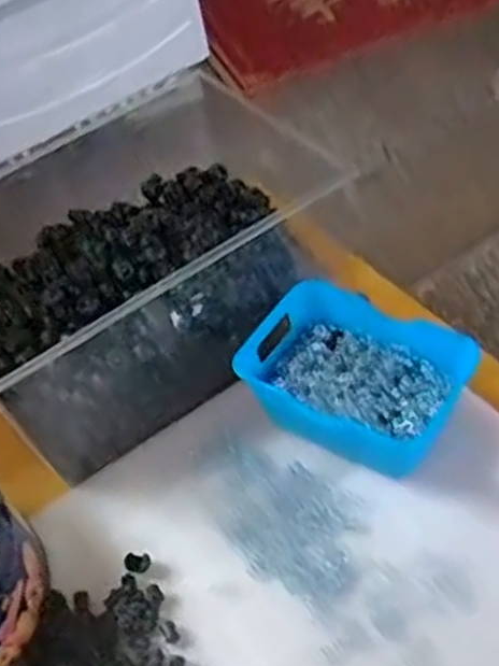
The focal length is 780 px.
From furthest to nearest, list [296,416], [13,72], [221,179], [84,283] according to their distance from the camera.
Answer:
1. [13,72]
2. [221,179]
3. [84,283]
4. [296,416]

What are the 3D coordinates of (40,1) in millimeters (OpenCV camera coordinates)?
(-387, -606, 1633)

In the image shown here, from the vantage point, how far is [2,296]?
0.641 metres

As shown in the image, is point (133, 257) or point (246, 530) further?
point (133, 257)

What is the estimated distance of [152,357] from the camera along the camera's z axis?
56.7 centimetres

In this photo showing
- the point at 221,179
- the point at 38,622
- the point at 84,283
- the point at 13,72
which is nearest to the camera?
the point at 38,622

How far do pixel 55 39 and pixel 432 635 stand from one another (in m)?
1.499

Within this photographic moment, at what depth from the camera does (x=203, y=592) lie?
1.655ft

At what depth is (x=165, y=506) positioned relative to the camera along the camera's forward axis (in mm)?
560

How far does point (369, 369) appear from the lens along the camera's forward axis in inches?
22.52

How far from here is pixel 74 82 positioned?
1.720 m

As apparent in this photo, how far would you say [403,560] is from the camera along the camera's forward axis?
503 mm

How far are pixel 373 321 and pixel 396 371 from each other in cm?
4.5

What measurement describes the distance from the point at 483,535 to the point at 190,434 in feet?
0.768

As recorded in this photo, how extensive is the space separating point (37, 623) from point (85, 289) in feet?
0.813

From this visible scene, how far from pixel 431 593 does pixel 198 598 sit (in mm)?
155

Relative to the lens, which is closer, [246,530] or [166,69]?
[246,530]

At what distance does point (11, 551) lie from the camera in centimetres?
49.6

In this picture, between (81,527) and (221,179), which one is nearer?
(81,527)

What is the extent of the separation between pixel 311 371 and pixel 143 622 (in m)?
0.213

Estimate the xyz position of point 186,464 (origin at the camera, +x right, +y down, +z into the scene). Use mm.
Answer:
(-47, 101, 585)

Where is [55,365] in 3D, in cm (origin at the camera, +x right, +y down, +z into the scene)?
(-13.2, 2.6, 55.0)

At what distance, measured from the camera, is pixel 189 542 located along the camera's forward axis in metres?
0.534
